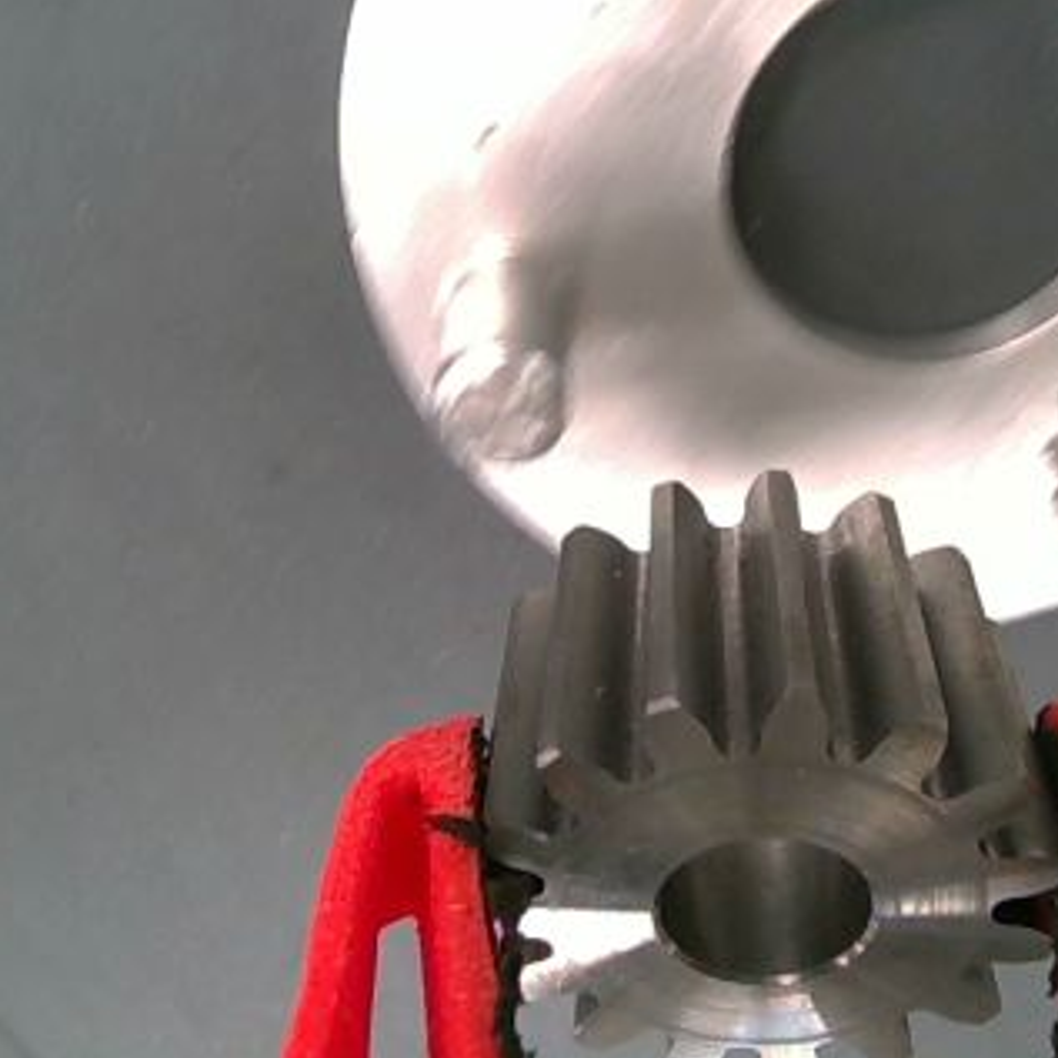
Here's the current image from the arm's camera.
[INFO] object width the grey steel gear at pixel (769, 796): 3.6 cm
